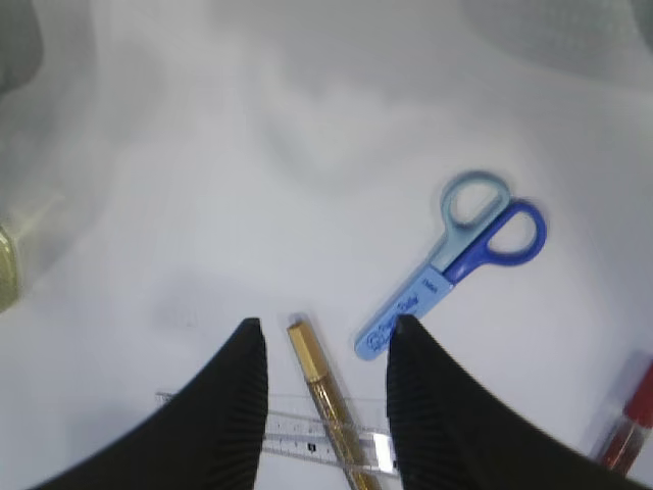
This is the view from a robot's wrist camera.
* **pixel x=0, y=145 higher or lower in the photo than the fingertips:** Higher
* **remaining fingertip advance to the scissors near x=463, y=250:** 12.1 cm
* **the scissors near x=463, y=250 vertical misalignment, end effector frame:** 4.2 cm down
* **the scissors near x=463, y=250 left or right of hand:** Right
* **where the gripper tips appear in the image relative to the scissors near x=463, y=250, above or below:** Below
